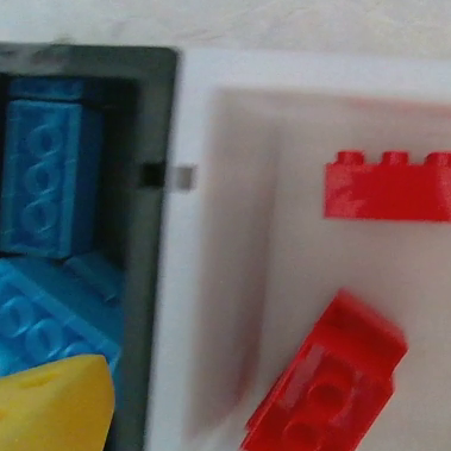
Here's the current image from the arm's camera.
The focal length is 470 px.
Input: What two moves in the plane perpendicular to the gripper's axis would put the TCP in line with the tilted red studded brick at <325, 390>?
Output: right 0.010 m, then down 0.050 m
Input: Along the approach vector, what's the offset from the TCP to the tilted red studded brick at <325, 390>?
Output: 0.041 m
